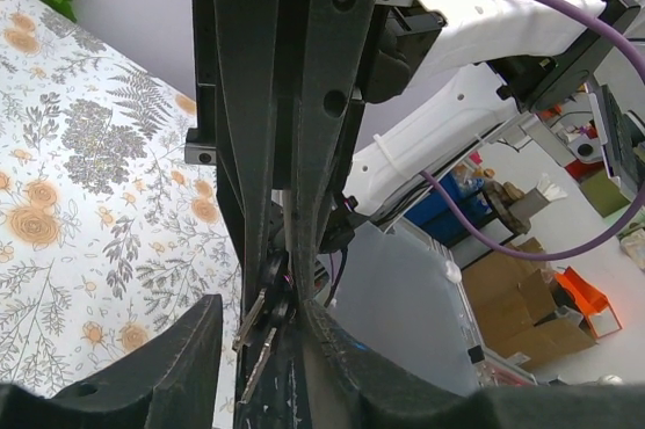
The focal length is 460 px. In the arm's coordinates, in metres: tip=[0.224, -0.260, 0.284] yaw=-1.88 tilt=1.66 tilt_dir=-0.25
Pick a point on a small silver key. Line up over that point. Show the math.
Small silver key: at (246, 321)
Going straight down, the gripper lands at: (250, 313)
Error right in the image ≈ 0.003 m
Error up in the image ≈ 0.001 m
Image right, in the arm's axes = (cos(yaw), sin(yaw)) = (cos(-1.88), sin(-1.88)) = (-0.304, -0.953)
Image up, in the arm's axes = (-sin(yaw), cos(yaw)) = (0.953, -0.304)
Move = error right * image right + error up * image up = 0.003 * (-0.304, -0.953) + 0.001 * (0.953, -0.304) = (0.000, -0.003) m
New position = tip + move = (0.224, -0.260) + (0.000, -0.003) = (0.224, -0.263) m
Length of the move = sqrt(0.000^2 + (-0.003)^2) = 0.003 m
Lined up before the move (within 0.02 m)? 0.003 < 0.02, so yes
